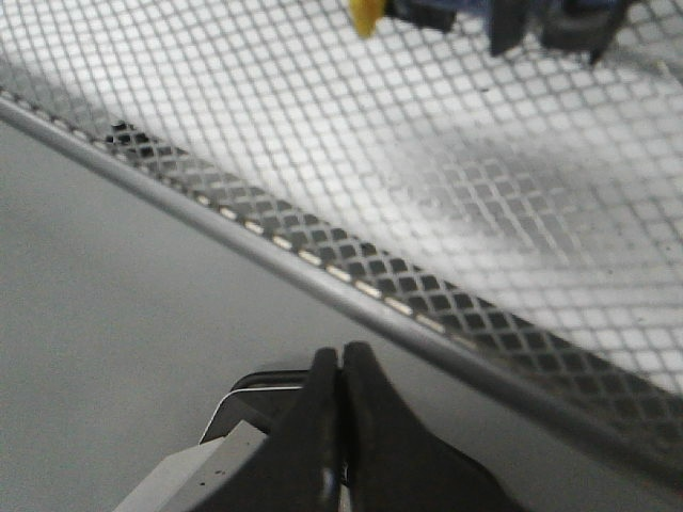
[request] Between point (95, 150) and point (682, 230), what's closest to the camera?
[reply] Point (682, 230) is nearer.
[request] distance camera point (255, 34)
[reply] 21.6 cm.
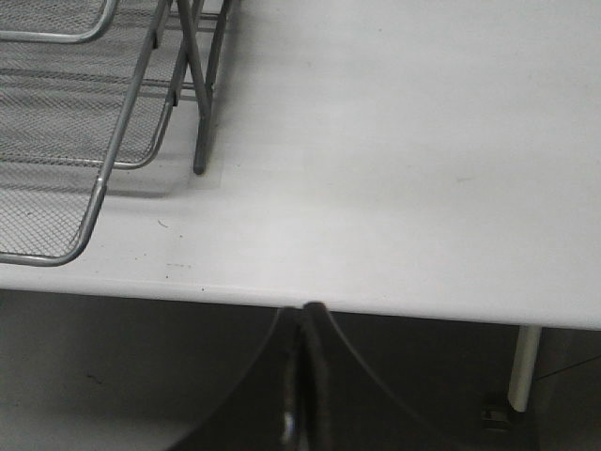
[request] Between point (318, 309) and point (498, 191), what's closest to the camera?
[reply] Point (318, 309) is nearer.
[request] distance camera point (535, 214)
[reply] 40.5 cm.
